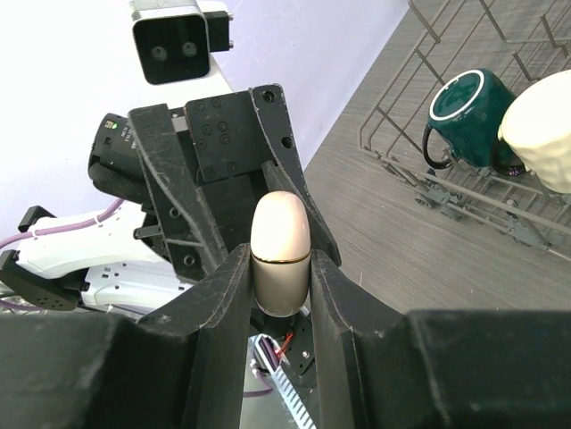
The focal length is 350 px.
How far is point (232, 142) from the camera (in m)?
0.212
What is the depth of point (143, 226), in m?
0.348
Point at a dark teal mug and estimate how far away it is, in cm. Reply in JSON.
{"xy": [467, 112], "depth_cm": 37.6}
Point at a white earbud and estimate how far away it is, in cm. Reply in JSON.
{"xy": [280, 241], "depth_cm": 12.2}
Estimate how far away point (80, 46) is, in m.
0.593
